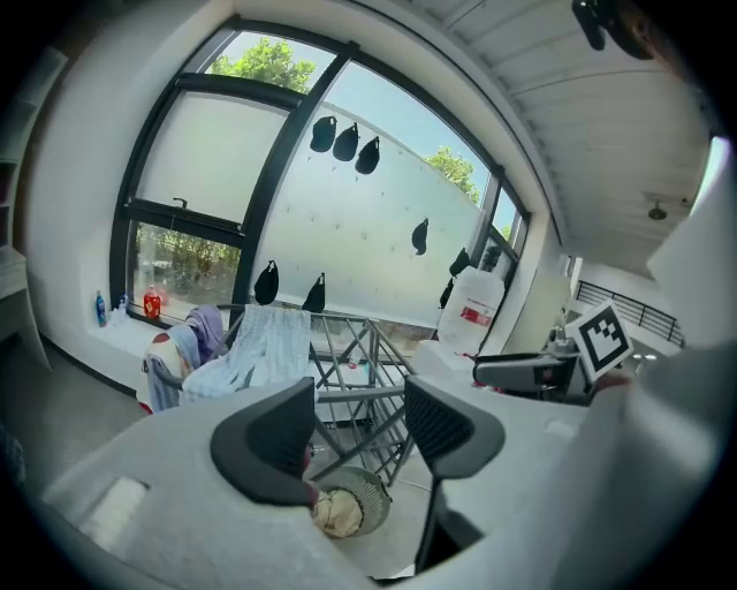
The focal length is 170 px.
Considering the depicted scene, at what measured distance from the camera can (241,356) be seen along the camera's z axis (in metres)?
0.38

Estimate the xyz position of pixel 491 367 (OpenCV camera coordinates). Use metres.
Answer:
(0.148, 0.087, 0.170)

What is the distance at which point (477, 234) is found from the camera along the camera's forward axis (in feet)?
4.75

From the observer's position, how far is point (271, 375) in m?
0.35

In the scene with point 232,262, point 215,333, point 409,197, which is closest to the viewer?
point 215,333

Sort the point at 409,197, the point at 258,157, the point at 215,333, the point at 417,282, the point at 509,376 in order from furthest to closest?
the point at 417,282 > the point at 409,197 > the point at 258,157 > the point at 215,333 > the point at 509,376

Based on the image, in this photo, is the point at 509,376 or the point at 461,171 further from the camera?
the point at 461,171

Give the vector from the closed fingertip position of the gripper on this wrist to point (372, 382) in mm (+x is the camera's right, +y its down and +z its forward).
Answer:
(36, 449, 810)

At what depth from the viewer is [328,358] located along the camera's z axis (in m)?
1.20

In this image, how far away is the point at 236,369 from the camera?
333mm

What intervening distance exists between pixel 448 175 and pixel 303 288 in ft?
4.65

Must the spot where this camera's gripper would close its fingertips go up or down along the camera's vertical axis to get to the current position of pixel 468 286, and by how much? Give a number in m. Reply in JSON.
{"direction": "up", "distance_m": 0.087}

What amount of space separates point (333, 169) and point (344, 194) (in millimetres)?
159

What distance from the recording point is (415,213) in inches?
45.97

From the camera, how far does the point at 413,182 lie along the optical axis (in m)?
1.09

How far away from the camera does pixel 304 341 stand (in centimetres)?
53.5

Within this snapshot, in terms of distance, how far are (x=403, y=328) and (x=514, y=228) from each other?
2035 mm

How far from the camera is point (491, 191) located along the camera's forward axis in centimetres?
135.3

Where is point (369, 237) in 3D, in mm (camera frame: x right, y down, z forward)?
(29, -358, 1104)

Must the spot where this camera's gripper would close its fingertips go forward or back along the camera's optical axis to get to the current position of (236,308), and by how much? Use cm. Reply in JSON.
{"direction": "forward", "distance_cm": 49.4}

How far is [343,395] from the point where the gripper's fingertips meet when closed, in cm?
29.2

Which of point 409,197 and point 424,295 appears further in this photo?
point 424,295

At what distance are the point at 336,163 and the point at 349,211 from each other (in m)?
0.30

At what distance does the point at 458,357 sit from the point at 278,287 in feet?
3.60

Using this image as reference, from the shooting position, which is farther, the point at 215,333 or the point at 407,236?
the point at 407,236

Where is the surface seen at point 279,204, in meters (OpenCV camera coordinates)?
(-0.473, -0.491, 0.852)

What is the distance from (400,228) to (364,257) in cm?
32.9
